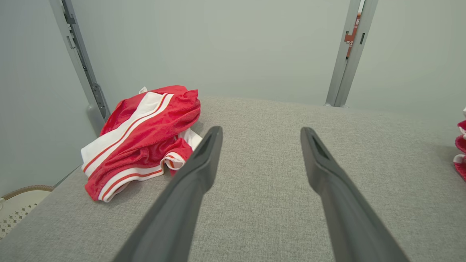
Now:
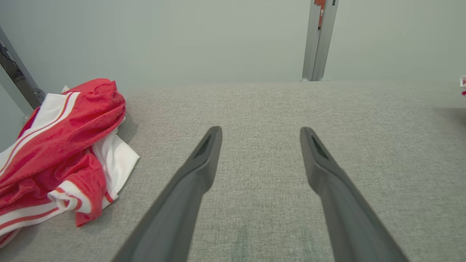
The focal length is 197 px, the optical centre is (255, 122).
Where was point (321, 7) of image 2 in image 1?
[350, 43]
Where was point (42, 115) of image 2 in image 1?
[143, 106]
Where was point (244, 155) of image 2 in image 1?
[286, 155]
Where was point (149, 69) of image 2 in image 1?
[194, 80]
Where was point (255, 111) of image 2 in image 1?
[292, 124]
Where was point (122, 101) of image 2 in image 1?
[199, 105]
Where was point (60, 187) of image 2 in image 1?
[170, 155]
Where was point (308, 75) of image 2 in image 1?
[331, 101]
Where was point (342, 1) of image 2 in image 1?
[368, 42]
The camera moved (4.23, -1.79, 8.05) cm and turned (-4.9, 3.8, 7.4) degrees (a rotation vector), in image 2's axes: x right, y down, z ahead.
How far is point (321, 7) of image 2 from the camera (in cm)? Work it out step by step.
Same point in image 1: (350, 43)
Lens distortion: small
Corrected for the turn = (350, 43) rotated by (4.9, -3.8, -7.4) degrees = (326, 14)
Shift in y = 14 - 7 = 7 px, too small to triangulate
Depth by eye ≈ 56.4 cm
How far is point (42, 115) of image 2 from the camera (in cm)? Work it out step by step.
Same point in image 1: (143, 106)
Lens distortion: too large to triangulate
Depth by eye ≈ 20.7 cm
